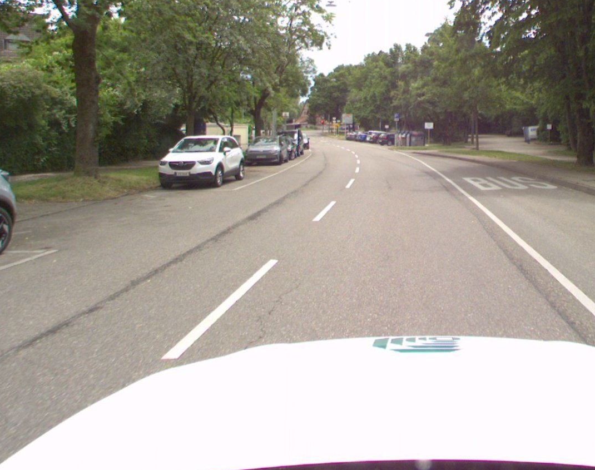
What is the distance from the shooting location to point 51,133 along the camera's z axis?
21.3 metres

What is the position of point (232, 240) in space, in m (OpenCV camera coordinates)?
(-0.88, 0.05, 8.48)

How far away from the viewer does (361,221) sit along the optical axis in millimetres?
9723

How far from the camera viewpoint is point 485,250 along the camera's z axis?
684 cm

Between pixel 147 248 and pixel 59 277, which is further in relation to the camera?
pixel 147 248

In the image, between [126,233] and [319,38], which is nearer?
[126,233]

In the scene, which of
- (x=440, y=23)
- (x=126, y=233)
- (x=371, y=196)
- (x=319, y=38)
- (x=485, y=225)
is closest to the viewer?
(x=485, y=225)

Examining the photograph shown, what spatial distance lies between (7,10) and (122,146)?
16.6 meters

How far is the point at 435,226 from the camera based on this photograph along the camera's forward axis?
883cm

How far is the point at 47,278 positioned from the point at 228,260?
6.25ft

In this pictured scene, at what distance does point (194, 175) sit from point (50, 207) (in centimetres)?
422

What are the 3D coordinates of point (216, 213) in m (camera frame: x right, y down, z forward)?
(-1.54, -0.48, 11.63)

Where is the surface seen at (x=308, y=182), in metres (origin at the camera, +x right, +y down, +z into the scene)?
(0.46, -1.73, 18.24)

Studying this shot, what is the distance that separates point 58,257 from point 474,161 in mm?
21791

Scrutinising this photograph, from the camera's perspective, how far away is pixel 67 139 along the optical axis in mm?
21835

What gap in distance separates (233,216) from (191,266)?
4057 mm

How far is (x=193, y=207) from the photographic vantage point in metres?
12.7

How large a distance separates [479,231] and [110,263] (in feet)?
16.7

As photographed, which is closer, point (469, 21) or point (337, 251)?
point (337, 251)

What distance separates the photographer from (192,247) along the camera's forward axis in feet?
26.8

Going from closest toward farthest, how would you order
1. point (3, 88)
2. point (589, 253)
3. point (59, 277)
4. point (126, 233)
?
point (589, 253)
point (59, 277)
point (126, 233)
point (3, 88)

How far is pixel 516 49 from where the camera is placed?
67.9 feet

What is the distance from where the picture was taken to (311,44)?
128 ft
